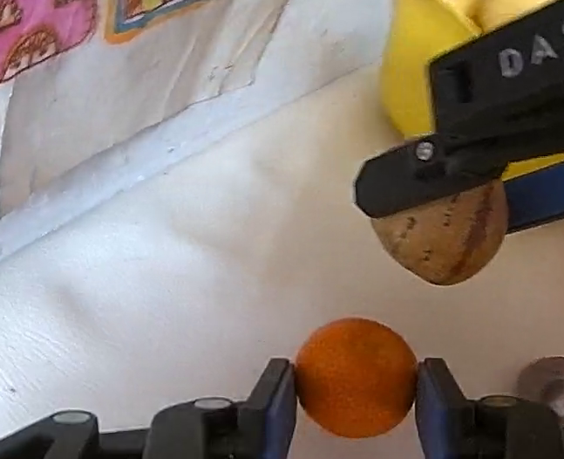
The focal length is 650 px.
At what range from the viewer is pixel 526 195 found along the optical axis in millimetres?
217

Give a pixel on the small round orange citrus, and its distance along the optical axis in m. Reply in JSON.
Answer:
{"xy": [356, 379], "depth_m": 0.143}

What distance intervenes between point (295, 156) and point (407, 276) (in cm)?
9.4

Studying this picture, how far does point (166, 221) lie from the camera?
269mm

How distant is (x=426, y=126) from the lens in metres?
0.348

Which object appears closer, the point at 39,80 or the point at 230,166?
the point at 39,80

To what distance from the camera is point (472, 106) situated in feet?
0.437

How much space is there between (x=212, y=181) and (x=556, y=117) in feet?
0.638

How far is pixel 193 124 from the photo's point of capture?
299 millimetres

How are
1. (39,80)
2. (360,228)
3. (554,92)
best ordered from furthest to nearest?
(360,228) → (39,80) → (554,92)

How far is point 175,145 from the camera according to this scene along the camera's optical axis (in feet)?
0.966

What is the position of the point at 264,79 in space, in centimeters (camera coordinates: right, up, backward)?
(-1.0, 8.1, -34.6)

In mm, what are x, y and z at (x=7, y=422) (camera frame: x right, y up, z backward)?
(-83, -57, -175)

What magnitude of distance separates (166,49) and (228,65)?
64 mm

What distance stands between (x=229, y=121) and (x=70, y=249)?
0.126m

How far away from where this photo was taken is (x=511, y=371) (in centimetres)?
25.8

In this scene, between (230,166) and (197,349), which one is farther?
(230,166)

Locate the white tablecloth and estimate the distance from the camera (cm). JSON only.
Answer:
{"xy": [18, 313], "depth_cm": 20.7}

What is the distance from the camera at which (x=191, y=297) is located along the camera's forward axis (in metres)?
0.241
